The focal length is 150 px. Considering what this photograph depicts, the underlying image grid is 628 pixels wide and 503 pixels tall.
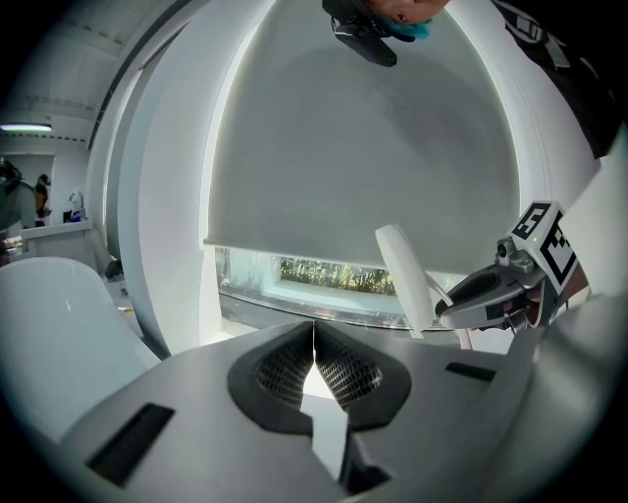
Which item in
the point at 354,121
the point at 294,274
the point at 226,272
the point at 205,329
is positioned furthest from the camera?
the point at 294,274

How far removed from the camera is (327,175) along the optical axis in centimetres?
26.1

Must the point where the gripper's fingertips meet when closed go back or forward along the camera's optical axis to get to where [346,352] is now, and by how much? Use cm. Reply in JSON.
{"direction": "back", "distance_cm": 4.3}

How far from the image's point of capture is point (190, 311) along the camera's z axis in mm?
317

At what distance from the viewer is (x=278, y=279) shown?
88.3 centimetres

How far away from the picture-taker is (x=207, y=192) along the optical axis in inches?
12.66

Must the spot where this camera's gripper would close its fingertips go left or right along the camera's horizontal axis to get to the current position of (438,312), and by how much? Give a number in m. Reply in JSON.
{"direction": "right", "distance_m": 0.150}

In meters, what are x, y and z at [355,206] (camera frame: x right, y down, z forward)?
(0.074, -0.081, 0.259)

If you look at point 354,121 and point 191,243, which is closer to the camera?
point 354,121

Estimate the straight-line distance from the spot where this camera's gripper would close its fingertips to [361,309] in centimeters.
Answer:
52.2

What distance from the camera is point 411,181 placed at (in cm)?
23.1

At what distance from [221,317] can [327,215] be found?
0.490m

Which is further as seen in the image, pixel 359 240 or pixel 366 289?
pixel 366 289

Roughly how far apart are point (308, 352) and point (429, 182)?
1.070 feet

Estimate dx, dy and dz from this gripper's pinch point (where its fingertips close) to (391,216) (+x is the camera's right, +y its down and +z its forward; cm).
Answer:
(13.0, -11.6, 13.8)

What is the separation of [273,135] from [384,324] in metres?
0.644

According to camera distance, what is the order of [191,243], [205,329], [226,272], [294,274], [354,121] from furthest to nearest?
[294,274]
[226,272]
[205,329]
[191,243]
[354,121]

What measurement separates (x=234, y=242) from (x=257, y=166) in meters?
0.180

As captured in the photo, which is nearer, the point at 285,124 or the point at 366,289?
the point at 285,124

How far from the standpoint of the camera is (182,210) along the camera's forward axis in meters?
0.274

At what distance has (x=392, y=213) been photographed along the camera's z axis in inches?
9.74

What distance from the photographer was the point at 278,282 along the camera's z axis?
0.881 metres

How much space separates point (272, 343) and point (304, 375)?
47 mm

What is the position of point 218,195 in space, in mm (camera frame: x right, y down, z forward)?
(-241, -139, 318)

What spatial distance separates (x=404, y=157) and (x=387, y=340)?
30.3 centimetres

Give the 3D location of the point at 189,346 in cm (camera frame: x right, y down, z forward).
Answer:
(-35.3, 26.9, 29.8)

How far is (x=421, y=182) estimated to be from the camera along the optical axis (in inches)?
8.96
